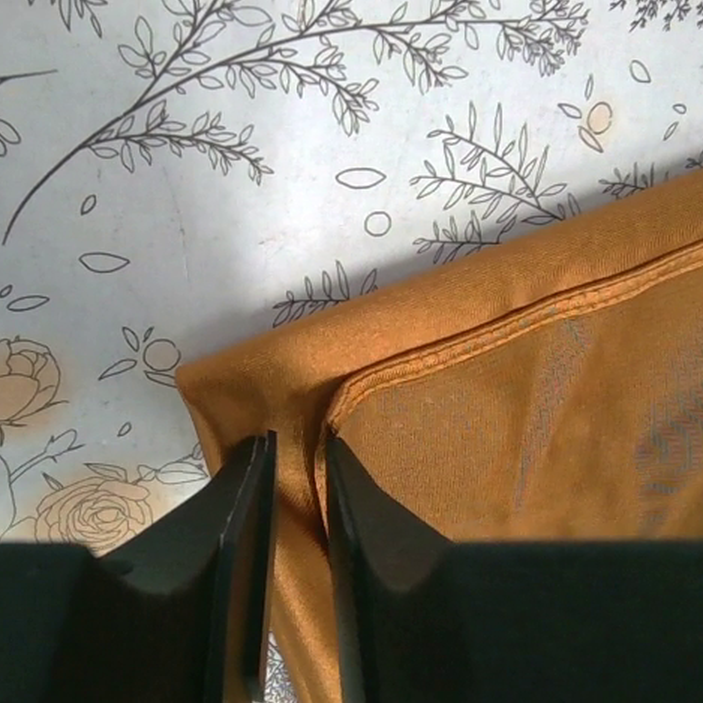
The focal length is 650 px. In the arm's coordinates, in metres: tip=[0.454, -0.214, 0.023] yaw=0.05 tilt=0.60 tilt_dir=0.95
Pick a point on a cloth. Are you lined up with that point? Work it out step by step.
Cloth: pixel (600, 384)
Spot straight below the gripper: (291, 437)
Gap right in the picture ≈ 0.097 m
Gap up in the picture ≈ -0.003 m
Picture right, in the arm's axes = (cos(yaw), sin(yaw)) = (cos(0.05), sin(0.05)) = (0.999, 0.050)
Picture up, in the arm's axes = (-sin(yaw), cos(yaw)) = (-0.050, 0.999)
Move = gap right · picture right + gap up · picture up = 0.097 · (0.999, 0.050) + (-0.003) · (-0.050, 0.999) = (0.097, 0.002) m
Goal = tip + move = (0.454, -0.214) + (0.097, 0.002) = (0.551, -0.212) m
Distance to move = √(0.097² + 0.002²) = 0.097 m
Lined up (within 0.02 m)? 0.097 ≥ 0.02, so no
